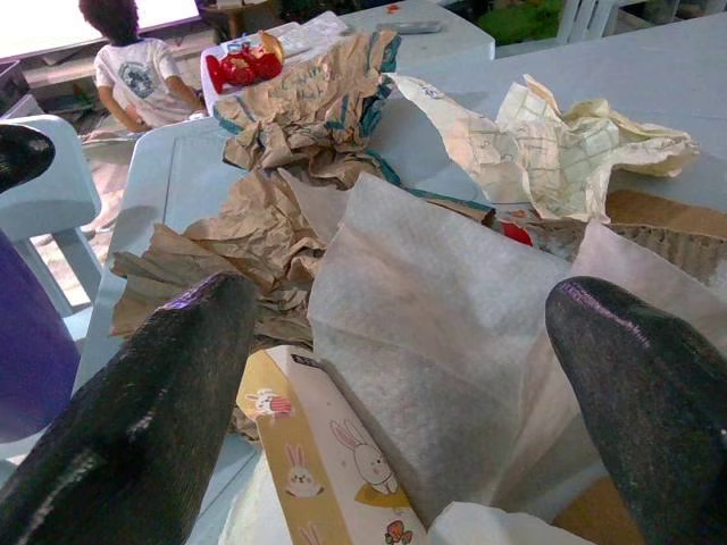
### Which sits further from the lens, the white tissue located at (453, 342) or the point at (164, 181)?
point at (164, 181)

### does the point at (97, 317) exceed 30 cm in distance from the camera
no

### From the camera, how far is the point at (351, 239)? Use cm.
16.3

